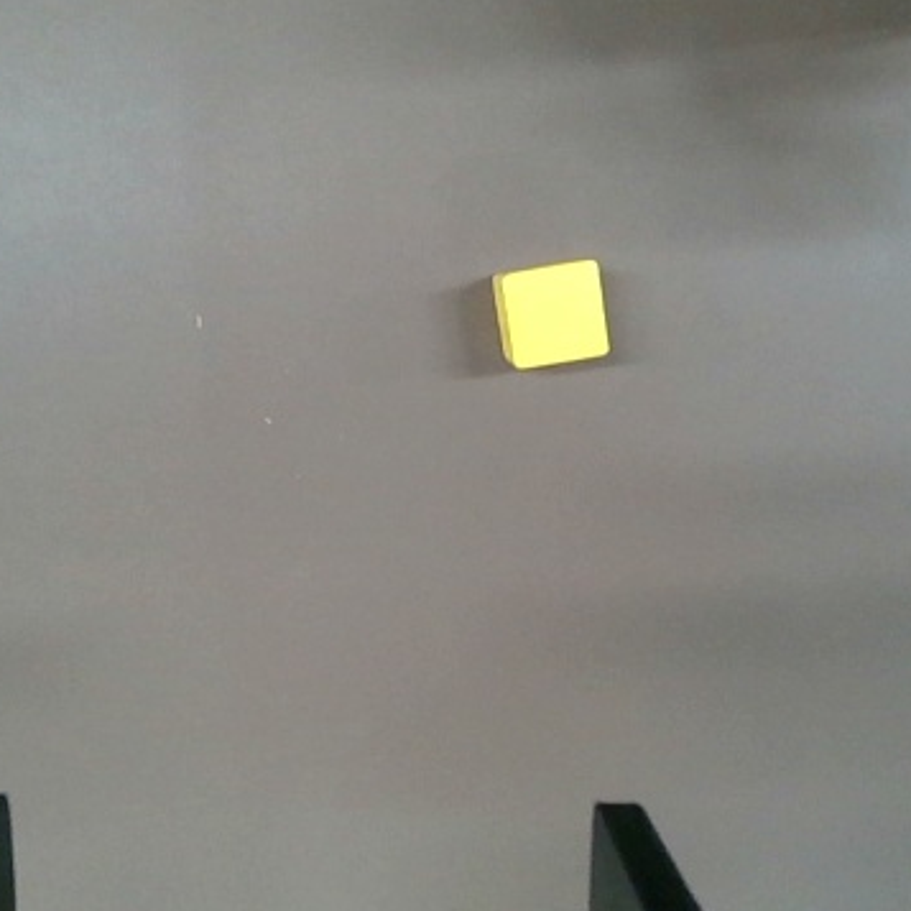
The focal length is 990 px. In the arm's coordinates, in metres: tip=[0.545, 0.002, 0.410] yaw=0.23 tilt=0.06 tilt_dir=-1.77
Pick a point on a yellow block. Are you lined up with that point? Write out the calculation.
Yellow block: at (555, 322)
Spot straight below the gripper: (368, 449)
Error right in the image ≈ 0.099 m
Error up in the image ≈ 0.073 m
Image right, in the arm's axes = (cos(yaw), sin(yaw)) = (cos(0.23), sin(0.23)) = (0.974, 0.228)
Image up, in the arm's axes = (-sin(yaw), cos(yaw)) = (-0.228, 0.974)
Move = error right × image right + error up × image up = 0.099 × (0.974, 0.228) + 0.073 × (-0.228, 0.974) = (0.080, 0.094) m
Target = tip + move = (0.545, 0.002) + (0.080, 0.094) = (0.625, 0.096) m
Distance to move = √(0.080² + 0.094²) = 0.123 m
Lined up (within 0.02 m)? 0.123 ≥ 0.02, so no
